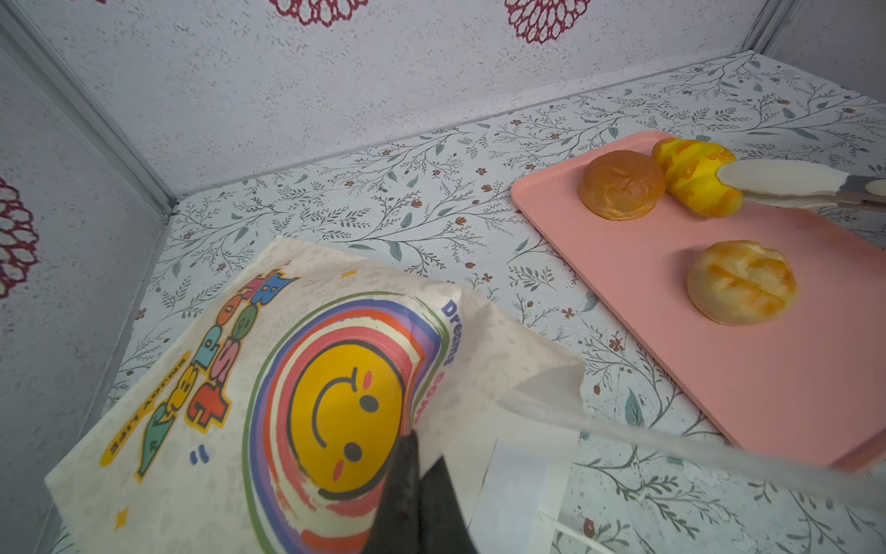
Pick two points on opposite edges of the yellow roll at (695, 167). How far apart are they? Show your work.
True size ~ 8.6 cm
Edges: (690, 140), (705, 217)
Apparent size = sqrt((705 - 690)**2 + (217 - 140)**2) = 78 px
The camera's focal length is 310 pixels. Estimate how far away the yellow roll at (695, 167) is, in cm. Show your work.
Distance = focal length * true size / apparent size = 310 * 8.6 / 78 = 34.2 cm
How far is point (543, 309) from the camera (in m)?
0.334
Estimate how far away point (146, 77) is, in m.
0.453
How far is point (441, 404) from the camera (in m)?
0.100
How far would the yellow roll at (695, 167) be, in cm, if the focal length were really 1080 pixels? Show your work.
Distance = focal length * true size / apparent size = 1080 * 8.6 / 78 = 119.1 cm
